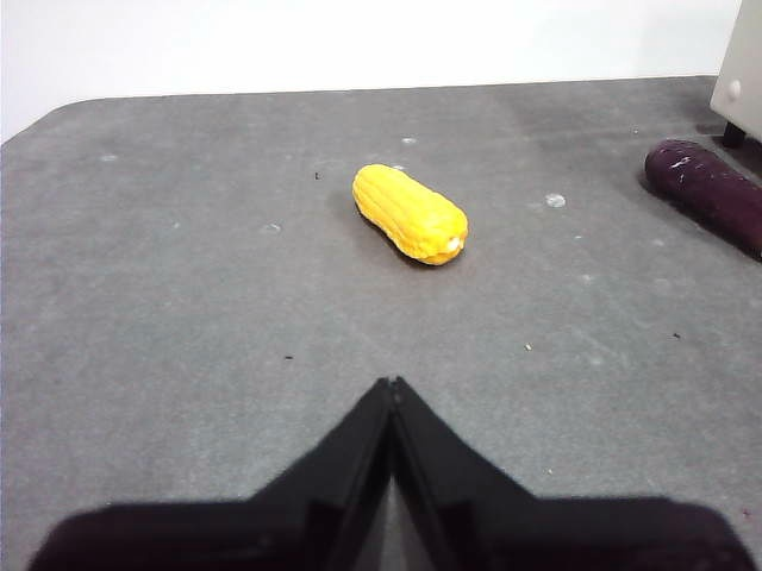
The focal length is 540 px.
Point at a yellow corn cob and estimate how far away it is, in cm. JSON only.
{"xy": [410, 214], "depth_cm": 35.9}
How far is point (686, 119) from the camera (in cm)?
59.6
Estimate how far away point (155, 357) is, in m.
0.301
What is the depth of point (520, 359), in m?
0.295
